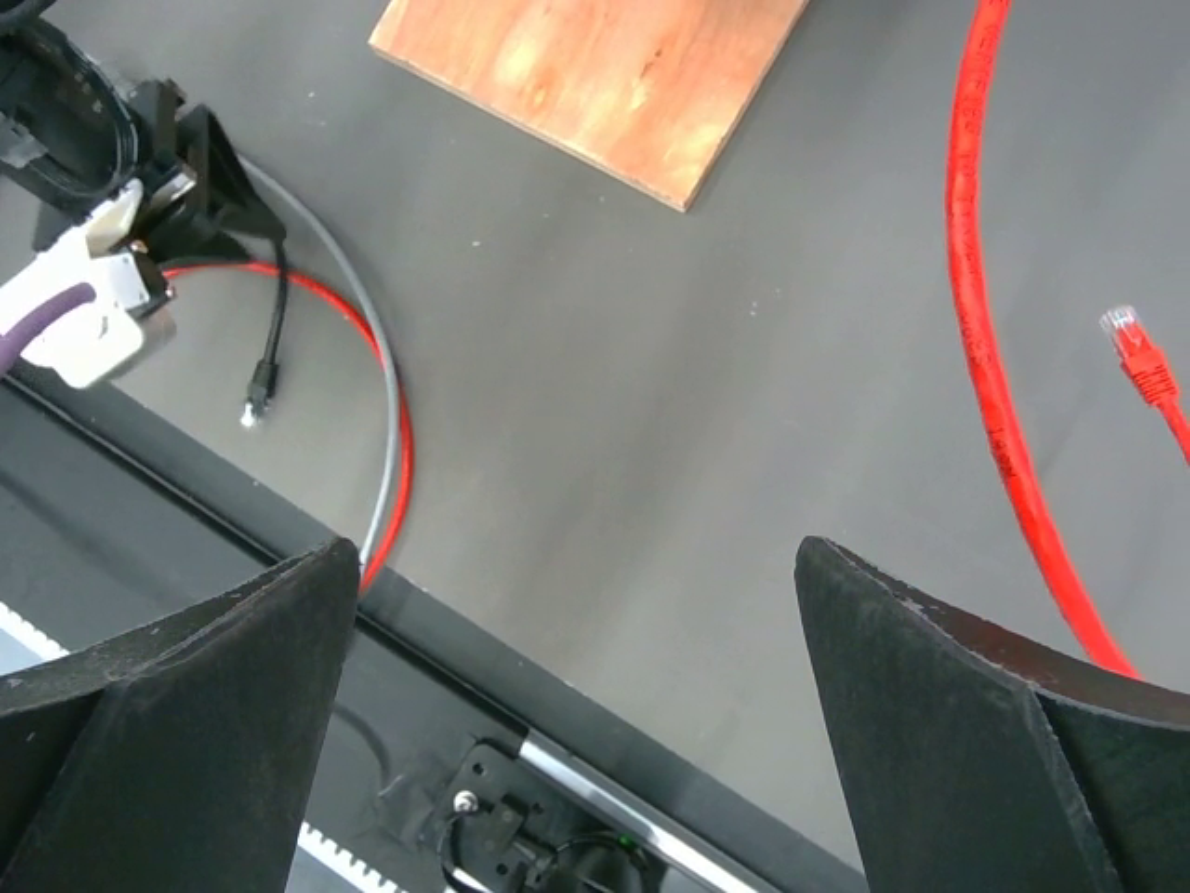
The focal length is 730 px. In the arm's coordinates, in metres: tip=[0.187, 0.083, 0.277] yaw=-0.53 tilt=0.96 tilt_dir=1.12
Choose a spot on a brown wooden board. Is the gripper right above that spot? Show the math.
Brown wooden board: pixel (638, 84)
Spot straight below the gripper: (638, 525)
Gap right in the picture ~ 0.002 m
Gap up in the picture ~ 0.255 m
Picture right, in the arm's axes = (cos(yaw), sin(yaw)) = (cos(-0.53), sin(-0.53)) = (0.863, -0.506)
Picture up, in the arm's axes = (-sin(yaw), cos(yaw)) = (0.506, 0.863)
Move = gap right * picture right + gap up * picture up = 0.002 * (0.863, -0.506) + 0.255 * (0.506, 0.863) = (0.131, 0.219) m
Target = tip + move = (0.187, 0.083) + (0.131, 0.219) = (0.318, 0.302) m
Distance to move = sqrt(0.131**2 + 0.219**2) = 0.255 m
Lined up (within 0.02 m)? 0.255 >= 0.02, so no
